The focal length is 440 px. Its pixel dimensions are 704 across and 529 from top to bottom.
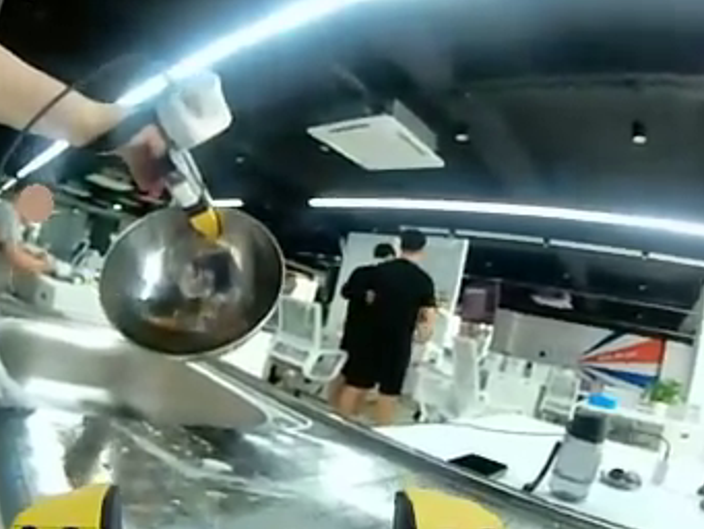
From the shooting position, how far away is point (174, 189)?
45.2 centimetres

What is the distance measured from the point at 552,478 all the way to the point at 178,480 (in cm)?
55.3

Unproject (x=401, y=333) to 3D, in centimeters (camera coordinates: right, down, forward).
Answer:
(37.0, 49.8, 316.1)

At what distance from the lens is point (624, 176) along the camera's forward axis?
3.287 m

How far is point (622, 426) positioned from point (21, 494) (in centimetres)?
399.0

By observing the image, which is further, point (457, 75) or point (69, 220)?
point (69, 220)

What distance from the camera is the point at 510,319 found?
5.338 meters

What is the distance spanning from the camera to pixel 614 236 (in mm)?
4450

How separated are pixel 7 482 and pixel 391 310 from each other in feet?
10.157

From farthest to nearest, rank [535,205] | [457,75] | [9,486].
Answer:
1. [535,205]
2. [457,75]
3. [9,486]

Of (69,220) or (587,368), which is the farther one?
(587,368)

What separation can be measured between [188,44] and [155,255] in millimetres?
3109

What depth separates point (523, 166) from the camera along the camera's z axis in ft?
12.182

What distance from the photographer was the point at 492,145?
3.550 metres

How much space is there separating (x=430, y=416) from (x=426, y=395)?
0.168 meters

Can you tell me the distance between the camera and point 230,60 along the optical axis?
120.87 inches

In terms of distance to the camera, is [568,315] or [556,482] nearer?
[556,482]

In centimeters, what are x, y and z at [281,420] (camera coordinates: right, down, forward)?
(-7.9, 18.6, 49.2)

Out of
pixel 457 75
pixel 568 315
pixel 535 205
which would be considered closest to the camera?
pixel 457 75

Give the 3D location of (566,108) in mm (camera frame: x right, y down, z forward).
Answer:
(1611, -1107, 2774)

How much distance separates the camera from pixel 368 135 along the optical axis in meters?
3.515

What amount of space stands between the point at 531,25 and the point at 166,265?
253.7cm

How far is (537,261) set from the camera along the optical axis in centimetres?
528.6
